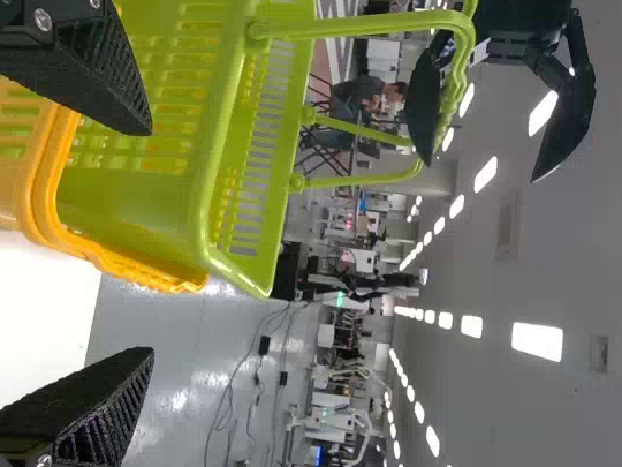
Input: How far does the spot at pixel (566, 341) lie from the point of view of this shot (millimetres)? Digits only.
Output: 3637
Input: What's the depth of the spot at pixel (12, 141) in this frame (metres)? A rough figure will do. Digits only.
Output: 0.28
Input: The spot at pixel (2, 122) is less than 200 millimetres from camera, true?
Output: No
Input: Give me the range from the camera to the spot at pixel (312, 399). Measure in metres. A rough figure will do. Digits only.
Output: 8.95
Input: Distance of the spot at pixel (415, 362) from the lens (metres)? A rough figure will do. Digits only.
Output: 8.68
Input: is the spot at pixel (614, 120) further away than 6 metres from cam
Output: No
